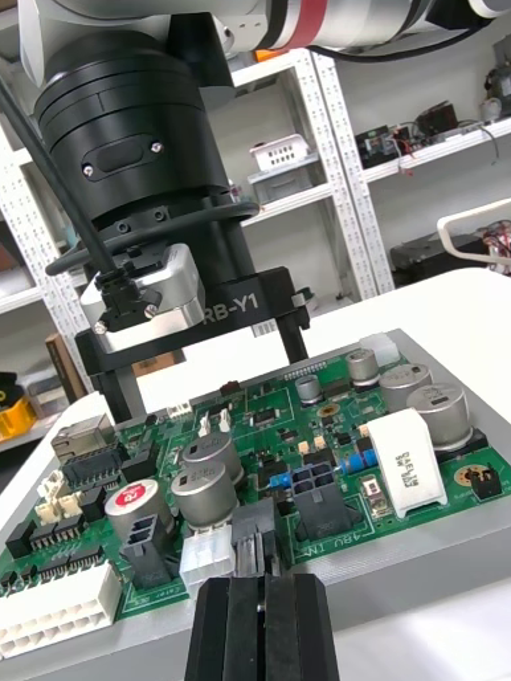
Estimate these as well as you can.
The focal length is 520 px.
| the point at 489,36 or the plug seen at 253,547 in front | The plug seen at 253,547 |
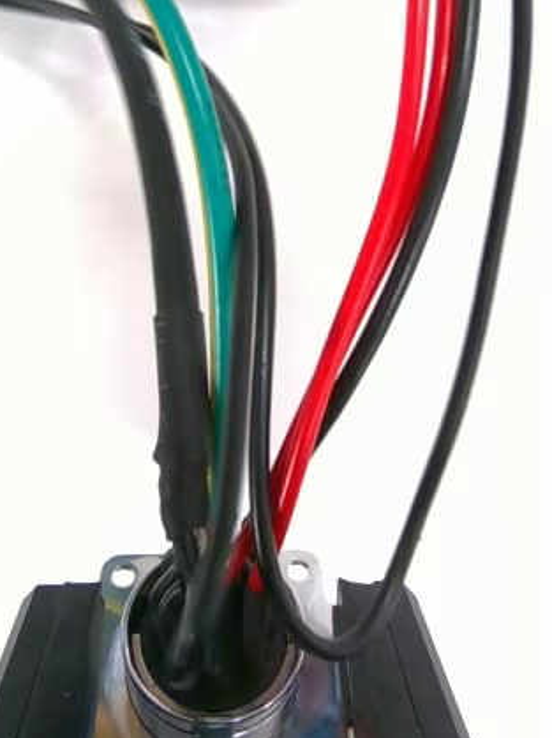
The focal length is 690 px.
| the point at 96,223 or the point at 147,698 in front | The point at 147,698 |
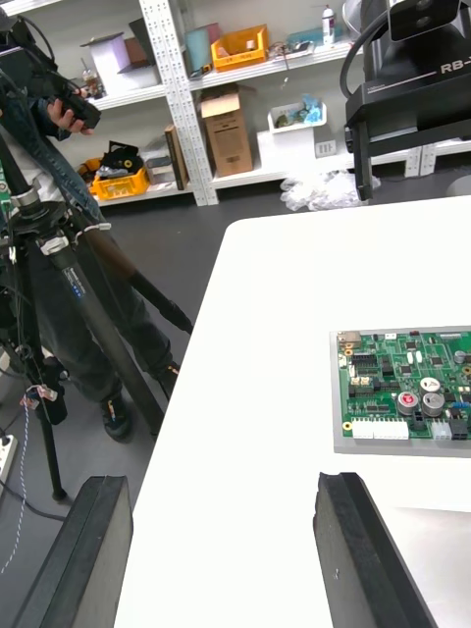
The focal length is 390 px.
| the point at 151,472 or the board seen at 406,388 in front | The board seen at 406,388 |
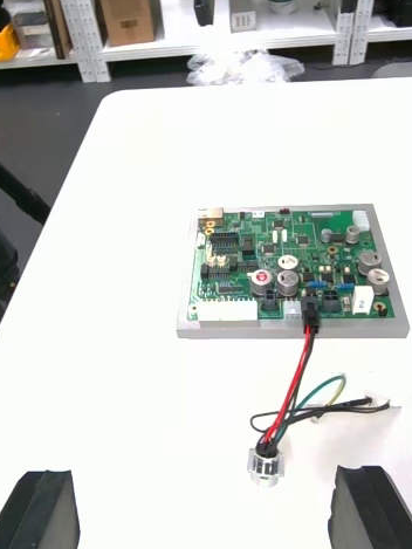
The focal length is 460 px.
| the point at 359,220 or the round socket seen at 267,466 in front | The round socket seen at 267,466 |
